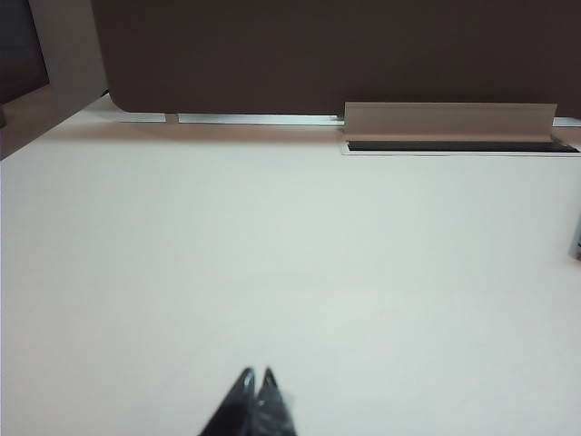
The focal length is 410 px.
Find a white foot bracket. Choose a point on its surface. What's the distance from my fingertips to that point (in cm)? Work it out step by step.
Where the fingertips would meet: at (257, 384), depth ≈ 9.5 cm
White foot bracket: at (448, 123), depth ≈ 73.8 cm
Ahead = object depth - fingertip depth = 73.8 - 9.5 = 64.3 cm
Right of the fingertips ≈ 27.8 cm
Down from the fingertips ≈ -20.9 cm
Distance = √(ahead² + right² + down²) = √(64.3² + 27.8² + (-20.9)²) = 73.1 cm
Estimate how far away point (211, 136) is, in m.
0.727
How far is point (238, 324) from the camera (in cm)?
32.5
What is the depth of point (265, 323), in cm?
32.6
